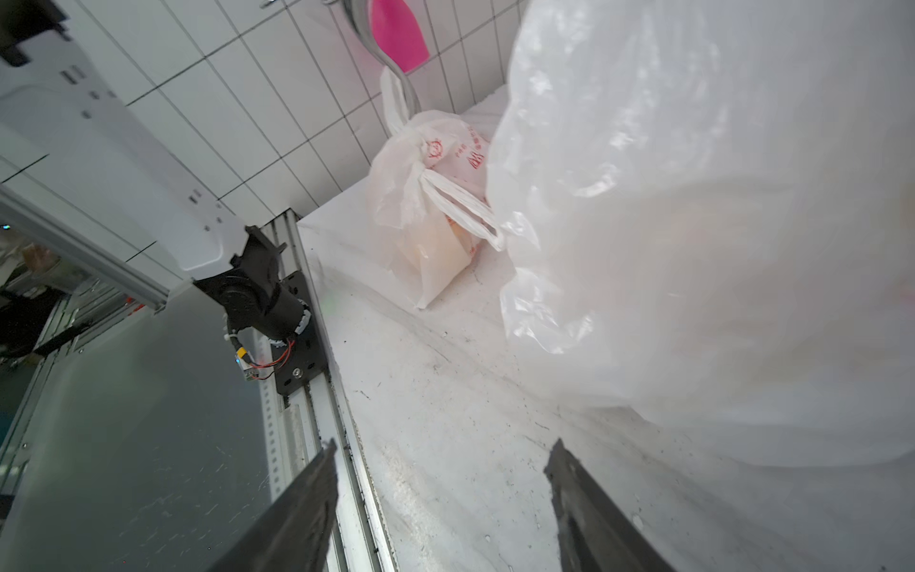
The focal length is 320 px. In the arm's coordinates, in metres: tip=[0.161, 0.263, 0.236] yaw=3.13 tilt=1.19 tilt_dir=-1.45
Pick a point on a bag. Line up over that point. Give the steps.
Bag: at (430, 211)
Going straight down, the gripper lands at: (529, 537)
Offset right in the image ≈ -0.052 m
Offset up in the image ≈ 0.260 m
Image right, in the arm's axes = (cos(yaw), sin(yaw)) = (cos(3.13), sin(3.13)) = (-1.000, 0.012)
Image up, in the arm's axes = (-sin(yaw), cos(yaw)) = (-0.012, -1.000)
Move = offset right · image right + offset up · image up = -0.052 · (-1.000, 0.012) + 0.260 · (-0.012, -1.000) = (0.049, -0.261) m
Goal = tip + move = (0.161, 0.263) + (0.049, -0.261) = (0.210, 0.002) m
Length of the move = √(0.049² + (-0.261)²) = 0.266 m
Lined up before moving (within 0.02 m)? 0.266 ≥ 0.02, so no
